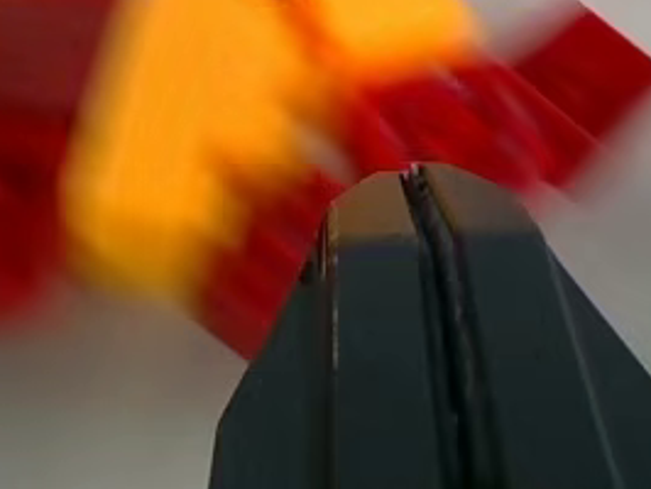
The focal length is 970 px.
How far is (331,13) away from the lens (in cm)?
17.3

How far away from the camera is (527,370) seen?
6.4 centimetres

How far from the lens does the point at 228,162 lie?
154 mm

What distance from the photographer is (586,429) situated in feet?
0.20

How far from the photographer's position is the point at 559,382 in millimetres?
64

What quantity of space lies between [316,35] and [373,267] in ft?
0.36

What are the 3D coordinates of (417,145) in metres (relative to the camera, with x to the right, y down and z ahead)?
(0.016, -0.018, 0.170)

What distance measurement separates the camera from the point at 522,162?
172 mm

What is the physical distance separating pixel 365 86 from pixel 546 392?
0.377ft

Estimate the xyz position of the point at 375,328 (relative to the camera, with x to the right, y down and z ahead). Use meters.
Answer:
(0.003, 0.006, 0.067)

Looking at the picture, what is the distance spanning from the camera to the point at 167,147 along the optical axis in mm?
151

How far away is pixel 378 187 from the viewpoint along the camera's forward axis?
0.281 ft

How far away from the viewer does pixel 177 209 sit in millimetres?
147

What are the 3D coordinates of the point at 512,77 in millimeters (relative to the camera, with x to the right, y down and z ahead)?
(36, -32, 180)
